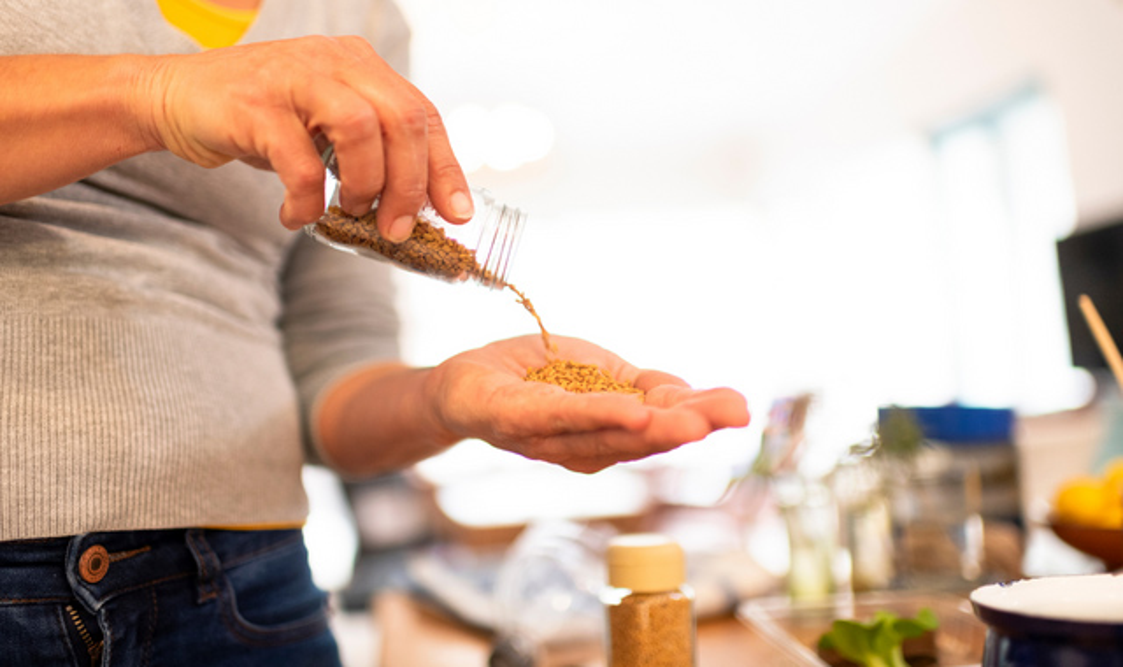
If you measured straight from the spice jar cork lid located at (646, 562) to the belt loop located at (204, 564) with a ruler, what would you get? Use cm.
~23.2 centimeters
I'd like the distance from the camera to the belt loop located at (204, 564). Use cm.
~58.0 centimeters
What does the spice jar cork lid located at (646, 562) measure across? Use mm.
~42 millimeters
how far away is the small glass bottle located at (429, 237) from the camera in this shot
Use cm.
~55.7 centimeters
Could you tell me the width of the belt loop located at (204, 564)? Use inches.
~0.5 inches
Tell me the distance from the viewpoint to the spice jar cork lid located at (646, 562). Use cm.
~61.2 centimeters
